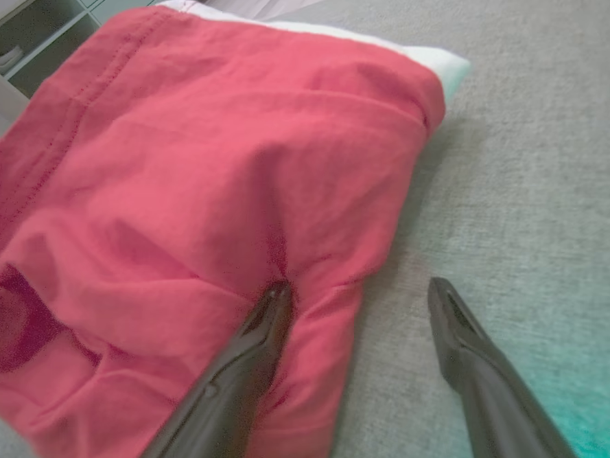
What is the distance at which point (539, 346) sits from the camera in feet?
0.244

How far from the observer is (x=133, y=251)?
0.105 meters

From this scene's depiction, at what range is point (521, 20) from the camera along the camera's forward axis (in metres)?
0.158

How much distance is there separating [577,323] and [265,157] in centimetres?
9.1

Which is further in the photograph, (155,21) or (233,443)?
(155,21)

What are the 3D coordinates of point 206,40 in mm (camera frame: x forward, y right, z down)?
(142, -37, -72)

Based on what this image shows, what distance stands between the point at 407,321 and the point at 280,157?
59 millimetres

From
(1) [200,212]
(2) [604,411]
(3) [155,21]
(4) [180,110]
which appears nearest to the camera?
(2) [604,411]

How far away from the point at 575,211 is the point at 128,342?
129mm

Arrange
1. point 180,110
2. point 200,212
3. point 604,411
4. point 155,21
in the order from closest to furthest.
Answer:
point 604,411
point 200,212
point 180,110
point 155,21

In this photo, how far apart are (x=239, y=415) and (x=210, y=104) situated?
0.094m

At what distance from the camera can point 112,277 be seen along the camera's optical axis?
0.101 metres

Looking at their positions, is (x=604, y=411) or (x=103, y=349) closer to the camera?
(x=604, y=411)

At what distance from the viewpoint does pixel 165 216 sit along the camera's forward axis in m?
0.099

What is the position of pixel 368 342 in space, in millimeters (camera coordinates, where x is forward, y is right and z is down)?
(99, 19, 35)

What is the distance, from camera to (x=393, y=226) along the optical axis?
0.321 ft

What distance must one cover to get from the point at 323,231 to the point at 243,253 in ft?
0.075

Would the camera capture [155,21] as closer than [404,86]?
No

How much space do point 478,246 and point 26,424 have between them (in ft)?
0.430

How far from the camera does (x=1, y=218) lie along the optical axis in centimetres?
13.2

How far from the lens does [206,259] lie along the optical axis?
9.3 centimetres

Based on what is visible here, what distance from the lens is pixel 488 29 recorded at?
0.543 feet

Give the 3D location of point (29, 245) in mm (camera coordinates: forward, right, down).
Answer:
(110, -81, 5)
